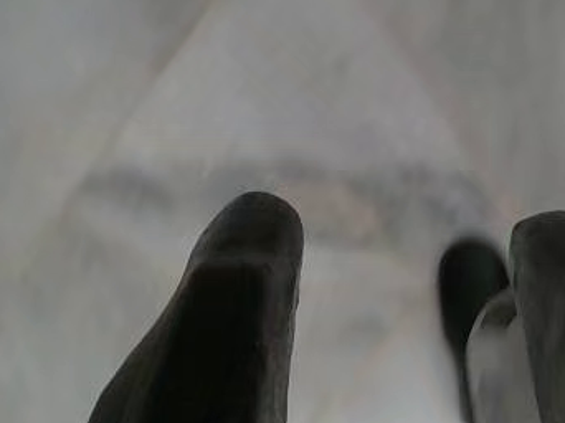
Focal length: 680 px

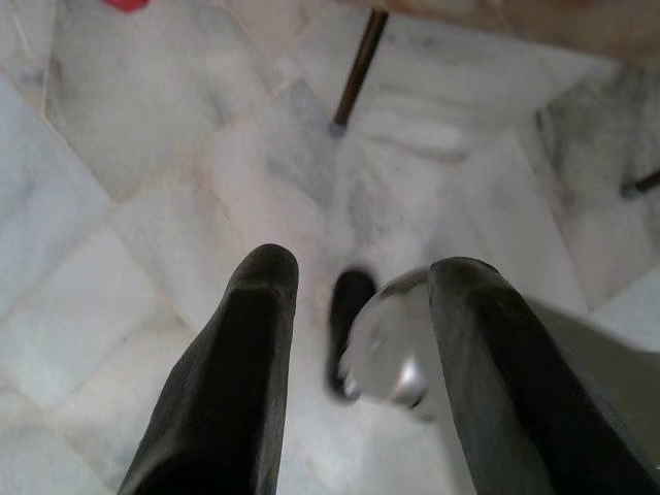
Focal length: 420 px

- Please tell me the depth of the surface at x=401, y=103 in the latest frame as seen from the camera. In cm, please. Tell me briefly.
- Estimated at 64.1 cm.
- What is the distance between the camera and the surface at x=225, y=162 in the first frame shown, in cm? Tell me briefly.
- 64.7 cm, roughly.
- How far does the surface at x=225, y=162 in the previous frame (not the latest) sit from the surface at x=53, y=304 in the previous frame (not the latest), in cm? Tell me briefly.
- 21.9 cm
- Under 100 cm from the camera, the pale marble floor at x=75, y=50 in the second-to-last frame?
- Yep
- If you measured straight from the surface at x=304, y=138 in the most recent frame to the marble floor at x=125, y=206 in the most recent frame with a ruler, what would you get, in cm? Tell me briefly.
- Estimated: 28.5 cm.
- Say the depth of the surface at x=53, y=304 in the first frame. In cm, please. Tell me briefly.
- Close to 68.5 cm.
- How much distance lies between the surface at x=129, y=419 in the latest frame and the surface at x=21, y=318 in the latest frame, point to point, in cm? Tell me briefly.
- Approximately 22.0 cm.
